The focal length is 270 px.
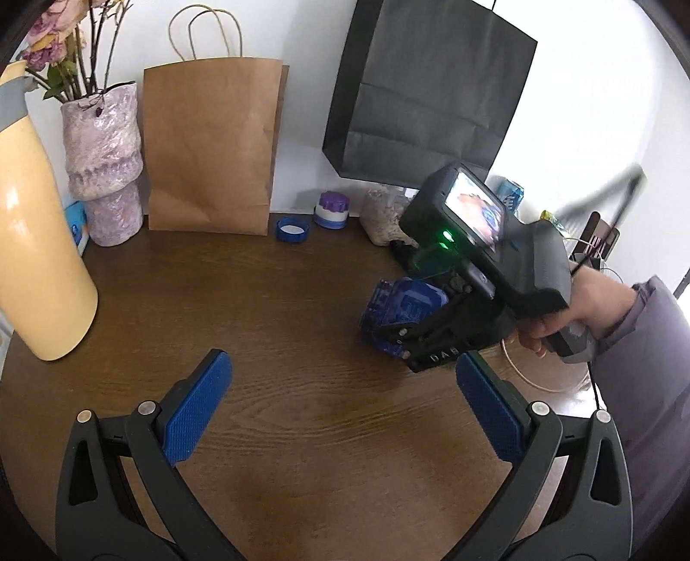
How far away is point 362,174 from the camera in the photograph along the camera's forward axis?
1.106ft

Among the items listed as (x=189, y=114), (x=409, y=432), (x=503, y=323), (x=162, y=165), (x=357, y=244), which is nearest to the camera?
(x=503, y=323)

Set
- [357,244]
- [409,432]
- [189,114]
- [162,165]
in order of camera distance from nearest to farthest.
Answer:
[409,432]
[189,114]
[162,165]
[357,244]

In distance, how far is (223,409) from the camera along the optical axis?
0.203 meters

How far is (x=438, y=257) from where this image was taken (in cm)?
14.9

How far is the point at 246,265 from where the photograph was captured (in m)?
0.345

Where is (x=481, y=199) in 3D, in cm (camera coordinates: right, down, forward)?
(9.2, -5.0, 15.5)

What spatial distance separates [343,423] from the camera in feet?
0.727

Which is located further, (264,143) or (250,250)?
(250,250)

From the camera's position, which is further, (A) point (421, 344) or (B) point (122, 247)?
(B) point (122, 247)

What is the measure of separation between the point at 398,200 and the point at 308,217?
16.4 cm

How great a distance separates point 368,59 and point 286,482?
1.428 ft

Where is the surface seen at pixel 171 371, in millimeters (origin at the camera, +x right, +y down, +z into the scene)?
(-170, 96, 211)

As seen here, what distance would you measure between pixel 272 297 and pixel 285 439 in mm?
170

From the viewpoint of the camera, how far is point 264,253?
37.1 cm

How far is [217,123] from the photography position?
278 millimetres

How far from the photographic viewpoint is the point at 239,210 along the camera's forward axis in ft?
1.197

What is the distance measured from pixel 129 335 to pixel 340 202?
37.4 cm

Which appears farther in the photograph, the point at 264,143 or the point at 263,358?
the point at 264,143

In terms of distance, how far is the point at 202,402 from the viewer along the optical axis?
3.06 inches

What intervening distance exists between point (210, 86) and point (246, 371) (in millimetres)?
340

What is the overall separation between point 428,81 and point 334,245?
287 mm

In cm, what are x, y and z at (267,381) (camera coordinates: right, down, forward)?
(-7.3, 10.3, 23.7)
